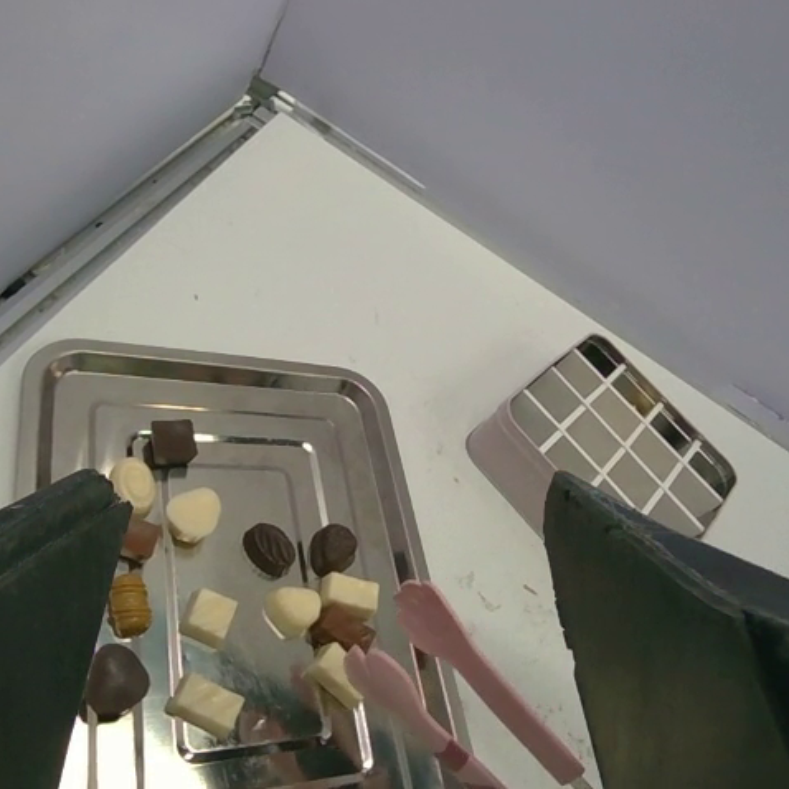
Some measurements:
- The tray near (x=297, y=463) sits on which side of the fingers, left or right?
- Left.
- How far must the jaws travel forward to reach the level of the tray near (x=297, y=463) in meters?
- 0.204 metres.
- Is the chocolate near (x=268, y=545) less than 0.7 metres from the gripper's fingertips? (yes/no)
- Yes.
